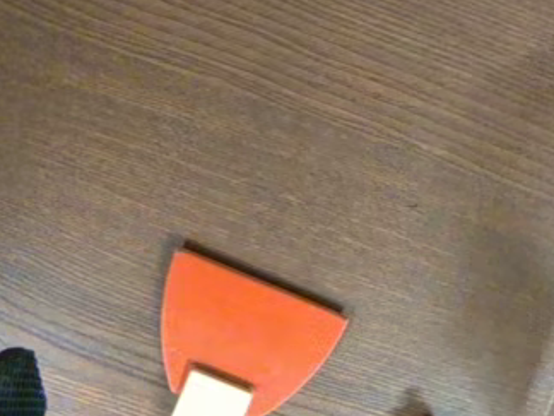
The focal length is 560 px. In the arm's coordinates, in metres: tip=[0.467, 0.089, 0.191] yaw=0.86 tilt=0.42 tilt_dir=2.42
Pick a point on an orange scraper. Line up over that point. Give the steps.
Orange scraper: pixel (252, 338)
Going straight down, the gripper lands at: (304, 229)
Offset right in the image ≈ -0.028 m
Offset up in the image ≈ -0.057 m
Image right, in the arm's axes = (cos(yaw), sin(yaw)) = (cos(0.86), sin(0.86)) = (0.652, 0.758)
Image up, in the arm's axes = (-sin(yaw), cos(yaw)) = (-0.758, 0.652)
Move = offset right · image right + offset up · image up = -0.028 · (0.652, 0.758) + (-0.057) · (-0.758, 0.652) = (0.025, -0.058) m
Target = tip + move = (0.467, 0.089) + (0.025, -0.058) = (0.492, 0.031) m
Distance to move = √(0.025² + (-0.058)²) = 0.063 m
Already lined up (within 0.02 m)? 0.063 ≥ 0.02, so no
